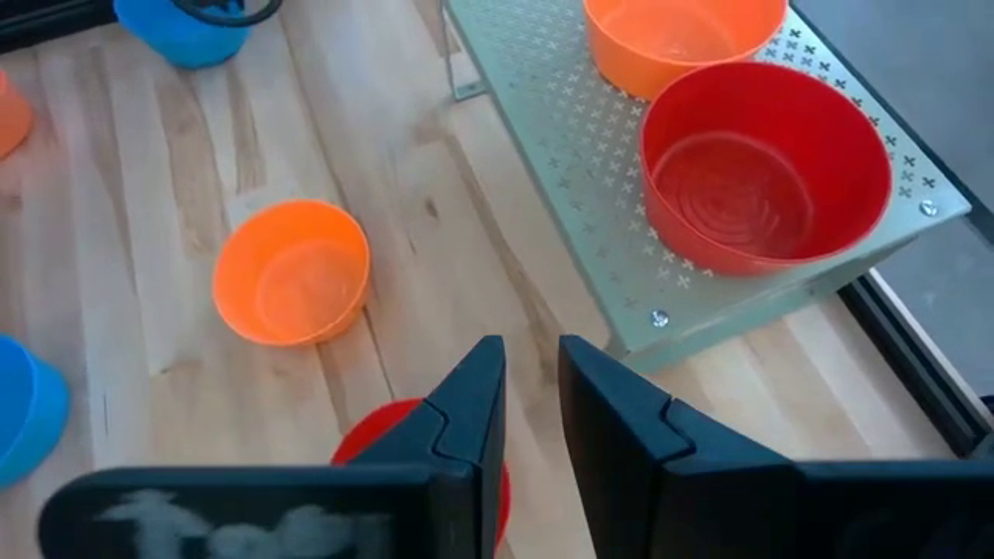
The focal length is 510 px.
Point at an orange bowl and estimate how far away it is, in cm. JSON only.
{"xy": [291, 270], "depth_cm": 42.7}
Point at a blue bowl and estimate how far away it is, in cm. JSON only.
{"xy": [33, 385], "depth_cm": 35.4}
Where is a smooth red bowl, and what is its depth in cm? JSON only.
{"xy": [768, 165], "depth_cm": 29.4}
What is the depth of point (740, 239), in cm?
28.0
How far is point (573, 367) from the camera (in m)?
0.09
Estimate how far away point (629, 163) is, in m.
0.30
